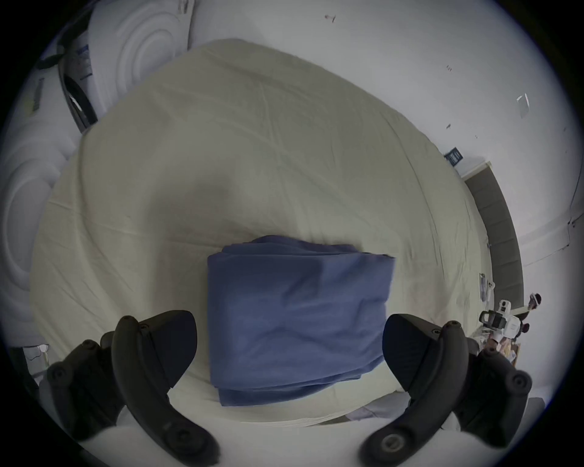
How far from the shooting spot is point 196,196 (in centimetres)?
17.8

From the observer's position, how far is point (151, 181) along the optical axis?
161 mm

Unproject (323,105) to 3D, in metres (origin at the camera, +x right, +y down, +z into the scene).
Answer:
(0.075, -0.312, 0.339)

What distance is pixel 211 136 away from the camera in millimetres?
206

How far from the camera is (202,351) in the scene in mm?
135

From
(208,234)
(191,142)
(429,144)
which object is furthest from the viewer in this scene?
(429,144)

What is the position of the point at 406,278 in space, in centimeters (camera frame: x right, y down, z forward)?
(20.5, 8.0, 26.1)

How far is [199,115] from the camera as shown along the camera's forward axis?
0.686 ft

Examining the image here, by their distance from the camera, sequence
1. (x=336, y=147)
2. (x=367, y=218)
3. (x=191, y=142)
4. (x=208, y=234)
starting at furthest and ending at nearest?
(x=336, y=147) > (x=367, y=218) > (x=191, y=142) > (x=208, y=234)

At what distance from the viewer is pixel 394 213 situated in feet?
0.976

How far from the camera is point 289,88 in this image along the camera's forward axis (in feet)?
1.045

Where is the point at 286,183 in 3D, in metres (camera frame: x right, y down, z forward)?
(-0.009, -0.069, 0.226)

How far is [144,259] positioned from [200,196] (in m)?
0.097

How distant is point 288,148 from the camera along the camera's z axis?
24.7 centimetres

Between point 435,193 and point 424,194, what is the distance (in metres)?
0.123

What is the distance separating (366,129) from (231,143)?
355mm

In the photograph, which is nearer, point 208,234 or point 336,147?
point 208,234

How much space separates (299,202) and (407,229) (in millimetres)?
238

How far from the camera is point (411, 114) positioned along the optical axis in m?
0.701

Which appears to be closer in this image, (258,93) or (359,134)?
(258,93)

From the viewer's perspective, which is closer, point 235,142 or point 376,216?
point 235,142

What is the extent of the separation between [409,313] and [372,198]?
0.223 m

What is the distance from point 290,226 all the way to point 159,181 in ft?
0.578
